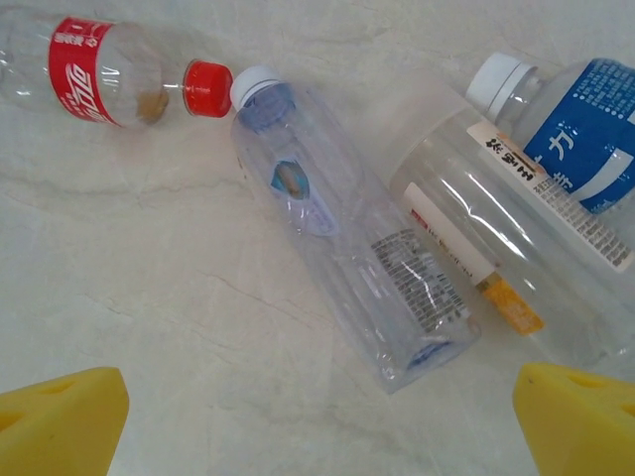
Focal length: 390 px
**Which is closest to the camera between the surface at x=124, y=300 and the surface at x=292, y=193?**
surface at x=292, y=193

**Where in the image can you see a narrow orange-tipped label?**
x=454, y=236

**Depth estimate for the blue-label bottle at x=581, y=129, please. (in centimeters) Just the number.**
16.8

